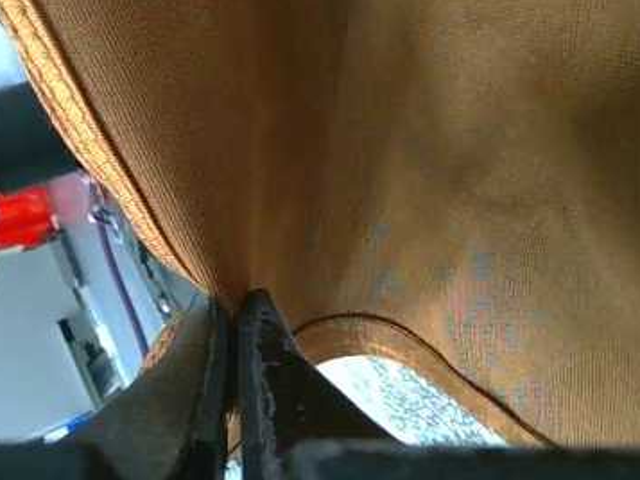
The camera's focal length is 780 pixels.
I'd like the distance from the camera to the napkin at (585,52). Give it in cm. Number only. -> 12
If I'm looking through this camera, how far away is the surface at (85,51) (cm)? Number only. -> 12
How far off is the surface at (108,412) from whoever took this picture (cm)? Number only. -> 8
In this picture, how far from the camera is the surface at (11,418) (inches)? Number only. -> 87
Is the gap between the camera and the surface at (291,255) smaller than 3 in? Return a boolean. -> False
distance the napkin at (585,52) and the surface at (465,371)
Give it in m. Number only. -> 0.08
